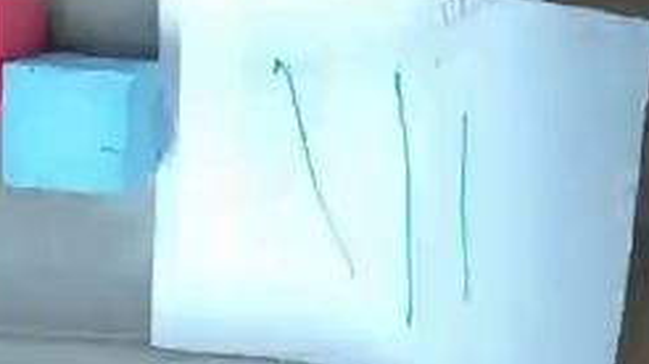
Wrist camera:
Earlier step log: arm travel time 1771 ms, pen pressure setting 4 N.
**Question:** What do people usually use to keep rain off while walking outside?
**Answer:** An umbrella

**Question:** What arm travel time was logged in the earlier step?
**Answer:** The logged arm travel time was 1771 ms.

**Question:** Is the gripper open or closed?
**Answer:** No gripper fingers are visible in the photo, so it isn't possible to tell.

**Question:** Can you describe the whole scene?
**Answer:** A white sheet with three green pen strokes lies on a grey surface. To its left is a light-blue block, with part of something red in the corner above it.

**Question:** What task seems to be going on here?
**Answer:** It looks like lines are being drawn on a white sheet with a green pen, though no pen is in view.

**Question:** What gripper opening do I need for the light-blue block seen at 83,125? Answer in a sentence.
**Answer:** I'd put it at 0.076 metres.

